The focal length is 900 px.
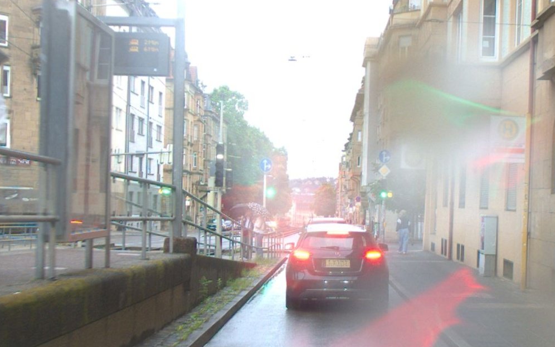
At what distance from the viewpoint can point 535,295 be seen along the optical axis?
1694cm

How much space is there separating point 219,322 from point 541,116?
30.5 feet

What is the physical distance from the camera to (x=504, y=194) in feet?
72.8

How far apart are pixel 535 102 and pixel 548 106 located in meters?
1.08

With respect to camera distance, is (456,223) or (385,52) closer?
(456,223)

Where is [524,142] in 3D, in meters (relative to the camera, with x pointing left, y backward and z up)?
(-5.02, -18.04, 0.62)

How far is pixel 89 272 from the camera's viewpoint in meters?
8.57

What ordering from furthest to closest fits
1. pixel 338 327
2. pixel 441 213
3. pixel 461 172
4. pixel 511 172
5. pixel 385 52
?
pixel 385 52, pixel 441 213, pixel 461 172, pixel 511 172, pixel 338 327

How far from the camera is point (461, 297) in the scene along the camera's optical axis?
16820 mm

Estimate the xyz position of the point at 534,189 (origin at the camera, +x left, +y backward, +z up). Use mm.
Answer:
(-5503, -18897, -313)

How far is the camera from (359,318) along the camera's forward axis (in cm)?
1424

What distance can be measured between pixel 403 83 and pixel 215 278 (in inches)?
2008

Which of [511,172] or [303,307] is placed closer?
[303,307]

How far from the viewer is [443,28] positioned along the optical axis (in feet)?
102

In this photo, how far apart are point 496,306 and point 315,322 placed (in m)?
3.08

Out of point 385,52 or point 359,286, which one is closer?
point 359,286

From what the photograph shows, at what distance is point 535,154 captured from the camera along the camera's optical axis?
19.0 meters

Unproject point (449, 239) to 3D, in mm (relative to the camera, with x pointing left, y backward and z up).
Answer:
(-6184, -31940, -2242)

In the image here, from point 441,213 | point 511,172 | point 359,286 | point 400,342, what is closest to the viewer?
point 400,342

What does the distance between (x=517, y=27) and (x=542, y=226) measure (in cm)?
590

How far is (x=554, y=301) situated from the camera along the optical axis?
15.8m

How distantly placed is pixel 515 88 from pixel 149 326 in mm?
13611

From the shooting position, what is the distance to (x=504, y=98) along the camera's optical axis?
2280 centimetres
